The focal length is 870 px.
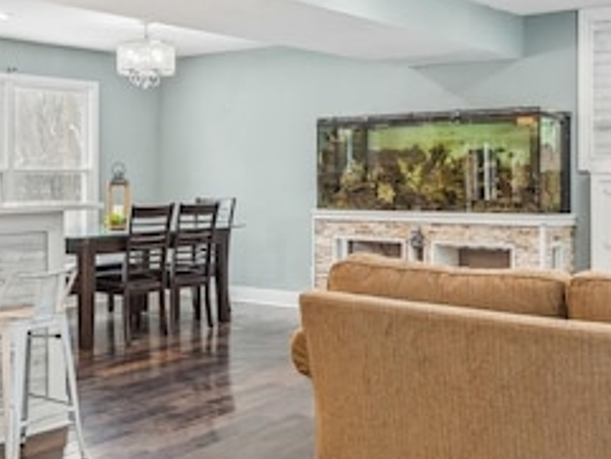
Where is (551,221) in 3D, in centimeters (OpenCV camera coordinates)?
(181, -6, 655)

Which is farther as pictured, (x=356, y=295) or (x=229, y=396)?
(x=229, y=396)

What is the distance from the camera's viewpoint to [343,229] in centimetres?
749

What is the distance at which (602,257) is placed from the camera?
6364 mm

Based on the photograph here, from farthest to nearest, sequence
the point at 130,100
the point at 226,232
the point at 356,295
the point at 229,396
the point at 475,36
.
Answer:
the point at 130,100 > the point at 226,232 > the point at 475,36 > the point at 229,396 > the point at 356,295

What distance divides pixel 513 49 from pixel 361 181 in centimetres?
169

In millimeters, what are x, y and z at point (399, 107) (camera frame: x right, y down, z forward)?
(800, -1055, 7509)

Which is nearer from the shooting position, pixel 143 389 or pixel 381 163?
pixel 143 389

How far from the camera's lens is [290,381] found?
17.1 feet

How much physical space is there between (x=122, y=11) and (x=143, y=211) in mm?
1975

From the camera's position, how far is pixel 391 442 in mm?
3147

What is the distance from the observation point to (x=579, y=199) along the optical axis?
6.62 m

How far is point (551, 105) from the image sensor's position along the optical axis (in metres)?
6.73

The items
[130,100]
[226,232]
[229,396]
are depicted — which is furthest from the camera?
[130,100]

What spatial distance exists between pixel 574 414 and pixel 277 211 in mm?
5743

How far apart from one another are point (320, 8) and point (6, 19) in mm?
3045

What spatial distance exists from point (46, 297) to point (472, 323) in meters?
1.94

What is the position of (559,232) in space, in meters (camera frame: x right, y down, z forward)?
(1.87, 0.01, 6.57)

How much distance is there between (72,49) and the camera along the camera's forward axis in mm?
8157

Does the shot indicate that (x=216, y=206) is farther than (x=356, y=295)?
Yes

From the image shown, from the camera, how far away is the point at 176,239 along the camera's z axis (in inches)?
266

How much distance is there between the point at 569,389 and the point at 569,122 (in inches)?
169

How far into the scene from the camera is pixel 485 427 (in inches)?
114
